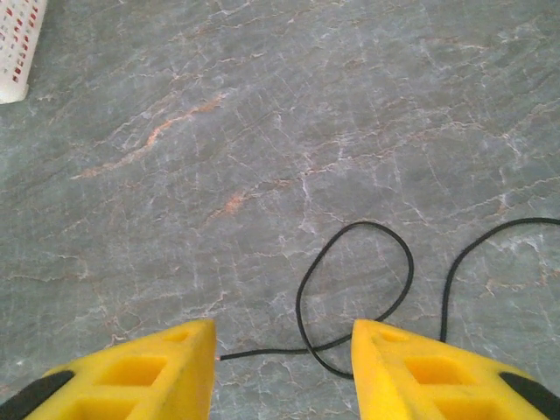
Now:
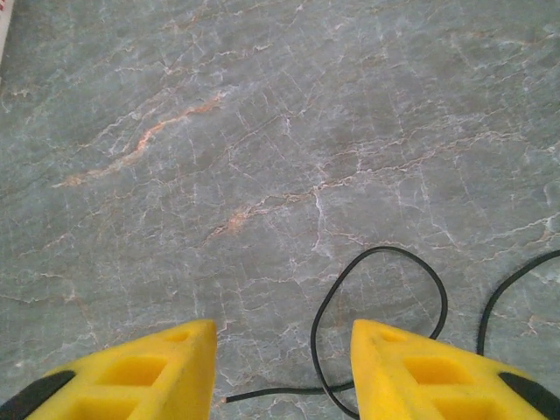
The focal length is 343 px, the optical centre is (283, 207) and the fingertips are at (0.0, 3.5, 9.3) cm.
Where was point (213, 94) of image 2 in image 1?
[214, 96]
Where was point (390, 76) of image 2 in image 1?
[368, 77]
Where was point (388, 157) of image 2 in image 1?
[366, 146]
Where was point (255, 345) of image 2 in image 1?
[247, 312]
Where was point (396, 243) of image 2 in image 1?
[372, 220]
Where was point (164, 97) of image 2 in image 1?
[171, 99]
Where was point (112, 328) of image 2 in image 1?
[120, 302]
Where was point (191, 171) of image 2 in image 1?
[194, 162]
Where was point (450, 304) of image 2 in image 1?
[418, 272]
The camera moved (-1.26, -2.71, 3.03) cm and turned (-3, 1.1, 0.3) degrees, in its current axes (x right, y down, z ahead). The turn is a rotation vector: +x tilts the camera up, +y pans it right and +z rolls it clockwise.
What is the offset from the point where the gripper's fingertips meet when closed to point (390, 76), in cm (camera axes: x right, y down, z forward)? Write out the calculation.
Same point in image 1: (368, 77)
Lens distortion: small
With the camera's turn undone = (368, 77) rotated by (3, -1.1, -0.3) degrees = (362, 56)
Disparity in x = 362 - 390 = -28 px
Pixels from centre = 362 - 283 = 79 px
Depth = (focal length · move right - pixels from centre · move ahead) / disparity = (343 · (-1.26) - 79 · 3.03) / (-28) = (-432.18 - 239.37) / (-28) = -671.55 / (-28) = 24.0 cm
Right of the camera = (x - centre x) · depth / focal length = (390 - 283) · 24.0 / 343 = 7.5 cm
Down from the camera = (y - centre y) · depth / focal length = (76 - 207) · 24.0 / 343 = -9.2 cm
Offset = (right, down, depth) - fingertips = (7.5, -9.2, 24.0) - (0.0, 3.5, 9.3) = (7.5, -12.7, 14.7) cm
Would closing now pinch that exact spot? no
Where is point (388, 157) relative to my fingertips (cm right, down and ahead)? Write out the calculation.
Same point in image 1: (366, 146)
Lens distortion: small
With the camera's turn undone = (366, 146) rotated by (3, -1.1, -0.3) degrees = (360, 127)
Disparity in y = 127 - 157 = -30 px
Pixels from centre = 127 - 207 = -80 px
Depth = (focal length · move down - pixels from centre · move ahead) / disparity = (343 · (-2.71) - (-80) · 3.03) / (-30) = (-929.53 - (-242.4)) / (-30) = -687.13 / (-30) = 22.9 cm
Right of the camera = (x - centre x) · depth / focal length = (388 - 283) · 22.9 / 343 = 7.0 cm
Down from the camera = (y - centre y) · depth / focal length = (157 - 207) · 22.9 / 343 = -3.3 cm
Offset = (right, down, depth) - fingertips = (7.0, -3.3, 22.9) - (0.0, 3.5, 9.3) = (7.0, -6.8, 13.6) cm
Would closing now pinch that exact spot? no
